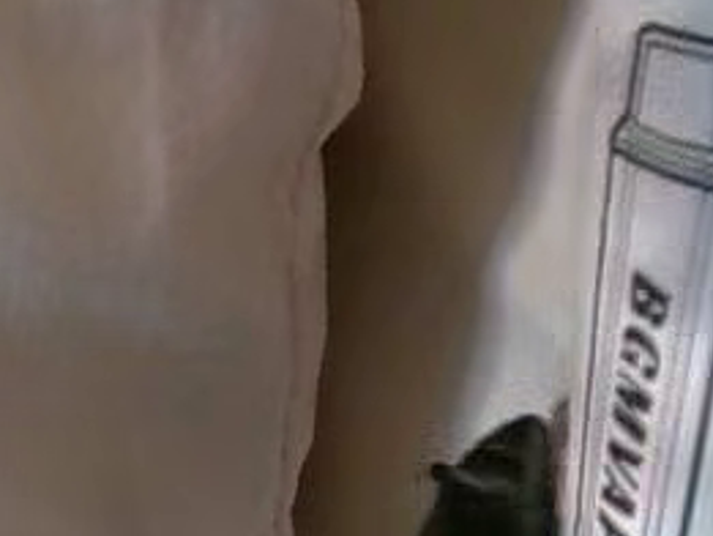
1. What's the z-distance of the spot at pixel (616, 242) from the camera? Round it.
6 cm
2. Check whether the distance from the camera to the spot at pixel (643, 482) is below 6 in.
yes
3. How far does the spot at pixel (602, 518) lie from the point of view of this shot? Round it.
7 cm
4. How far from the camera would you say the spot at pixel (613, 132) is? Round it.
6 cm
